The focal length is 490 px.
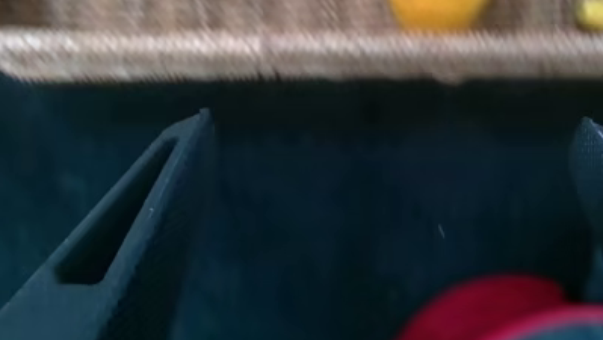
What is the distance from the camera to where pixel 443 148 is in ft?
0.767

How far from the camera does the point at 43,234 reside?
23.7 centimetres

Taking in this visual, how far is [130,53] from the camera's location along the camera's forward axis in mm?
168

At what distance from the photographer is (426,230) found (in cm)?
23.6

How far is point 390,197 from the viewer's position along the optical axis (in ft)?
0.771

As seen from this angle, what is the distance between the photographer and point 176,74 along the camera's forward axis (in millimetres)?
228

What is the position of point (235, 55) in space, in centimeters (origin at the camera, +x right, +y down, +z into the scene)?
(-2.2, -3.9, 16.8)

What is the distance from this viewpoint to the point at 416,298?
9.32 inches

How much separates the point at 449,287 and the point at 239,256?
0.338 ft

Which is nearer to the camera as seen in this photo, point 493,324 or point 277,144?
point 493,324

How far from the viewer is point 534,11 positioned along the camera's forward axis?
8.84 inches

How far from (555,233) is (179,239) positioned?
0.665 ft

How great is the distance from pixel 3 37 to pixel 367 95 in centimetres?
14.4

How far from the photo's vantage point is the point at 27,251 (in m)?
0.238

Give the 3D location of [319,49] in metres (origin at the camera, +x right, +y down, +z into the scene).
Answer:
(0.006, -0.041, 0.167)

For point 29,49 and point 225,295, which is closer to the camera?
point 29,49

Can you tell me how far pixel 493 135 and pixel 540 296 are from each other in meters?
0.079

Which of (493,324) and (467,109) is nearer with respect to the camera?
(493,324)

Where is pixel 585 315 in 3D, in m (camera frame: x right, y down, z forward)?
(0.105, 0.054, 0.171)

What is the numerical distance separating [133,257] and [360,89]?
168mm

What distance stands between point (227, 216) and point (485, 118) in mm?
133
